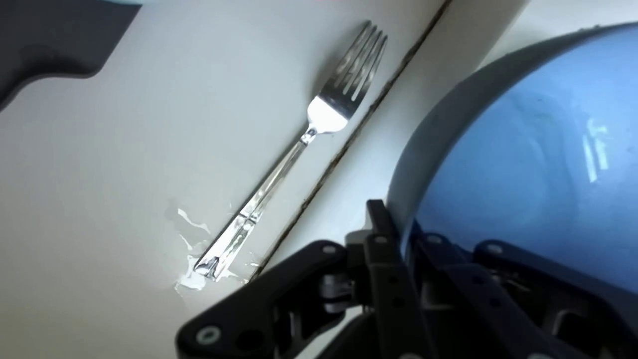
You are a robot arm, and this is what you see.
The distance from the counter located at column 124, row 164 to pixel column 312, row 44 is 13.5 centimeters.
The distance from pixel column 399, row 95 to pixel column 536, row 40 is 9.9 centimeters.
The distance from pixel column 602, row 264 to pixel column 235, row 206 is 21.0 centimeters.
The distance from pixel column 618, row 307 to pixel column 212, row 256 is 22.2 centimeters.
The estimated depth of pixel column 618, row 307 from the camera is 9.4 centimeters.
